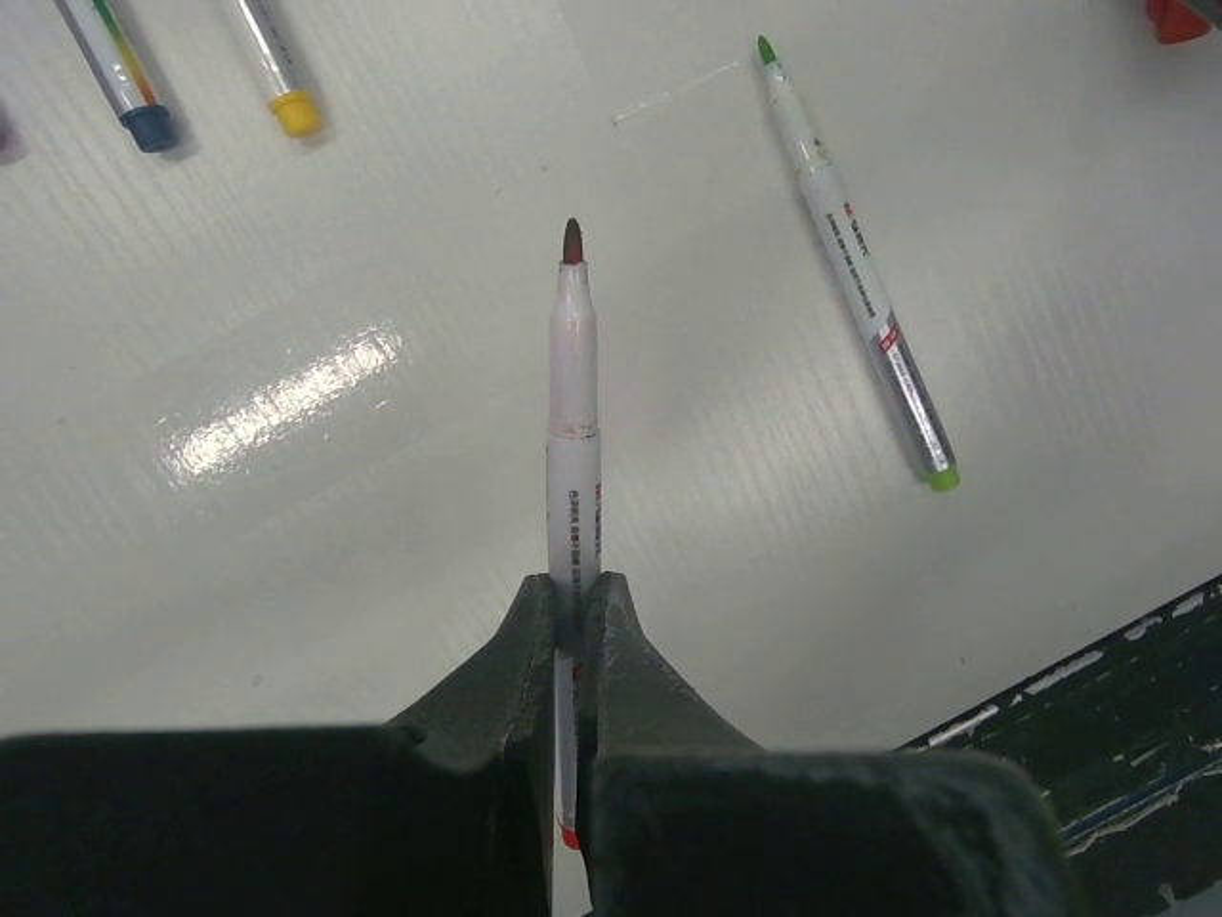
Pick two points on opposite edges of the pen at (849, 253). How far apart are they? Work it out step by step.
Physical size ≈ 13.4 cm
Edges: (760, 39), (947, 489)
Size in pixels = √((947 - 760)² + (489 - 39)²) = 487 px
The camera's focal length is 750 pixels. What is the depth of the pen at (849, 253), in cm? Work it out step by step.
Depth = focal length × physical size / size in pixels = 750 × 13.4 / 487 = 20.6 cm
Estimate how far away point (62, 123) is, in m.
0.176
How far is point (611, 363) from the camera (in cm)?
20.5
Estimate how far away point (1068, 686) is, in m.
0.247
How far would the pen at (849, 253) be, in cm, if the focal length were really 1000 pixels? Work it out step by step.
Depth = focal length × physical size / size in pixels = 1000 × 13.4 / 487 = 27.5 cm
